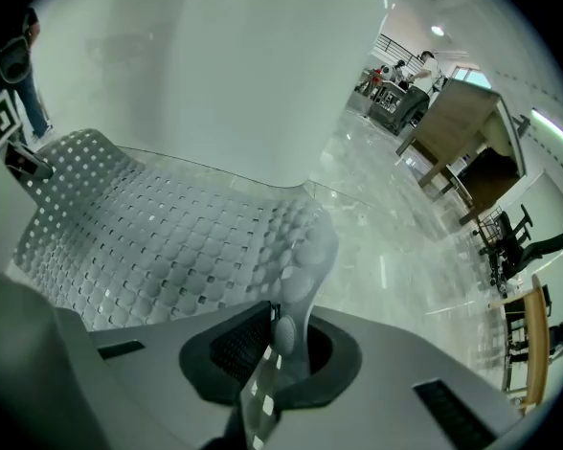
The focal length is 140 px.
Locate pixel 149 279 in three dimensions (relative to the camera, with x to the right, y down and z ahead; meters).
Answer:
(-0.171, 0.070, 0.140)

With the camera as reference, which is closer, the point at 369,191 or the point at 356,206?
the point at 356,206

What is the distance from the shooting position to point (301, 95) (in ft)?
0.519

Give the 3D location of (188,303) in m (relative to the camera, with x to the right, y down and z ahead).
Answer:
(-0.112, 0.095, 0.142)

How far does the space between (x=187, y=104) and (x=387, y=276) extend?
0.483 meters

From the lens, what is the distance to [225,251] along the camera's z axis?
0.629ft

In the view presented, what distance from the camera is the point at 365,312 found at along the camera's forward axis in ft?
0.634

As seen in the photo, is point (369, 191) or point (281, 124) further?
point (369, 191)

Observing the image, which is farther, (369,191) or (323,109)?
(369,191)

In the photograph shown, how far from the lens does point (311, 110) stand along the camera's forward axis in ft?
0.579

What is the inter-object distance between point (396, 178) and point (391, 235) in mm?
428

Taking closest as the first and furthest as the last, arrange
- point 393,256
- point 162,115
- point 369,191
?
point 162,115
point 393,256
point 369,191

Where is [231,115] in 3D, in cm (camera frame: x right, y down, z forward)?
(-7.8, -17.4, 19.0)

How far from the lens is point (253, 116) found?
0.188 m

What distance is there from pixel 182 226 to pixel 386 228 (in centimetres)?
43.6

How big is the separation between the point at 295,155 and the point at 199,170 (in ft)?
0.641

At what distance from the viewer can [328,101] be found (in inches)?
6.52

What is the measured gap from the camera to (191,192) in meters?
0.231

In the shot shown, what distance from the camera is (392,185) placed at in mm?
488

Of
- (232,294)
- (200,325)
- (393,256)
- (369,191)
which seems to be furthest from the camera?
(369,191)

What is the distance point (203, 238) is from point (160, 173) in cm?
19.1

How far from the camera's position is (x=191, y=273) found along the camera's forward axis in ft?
0.532
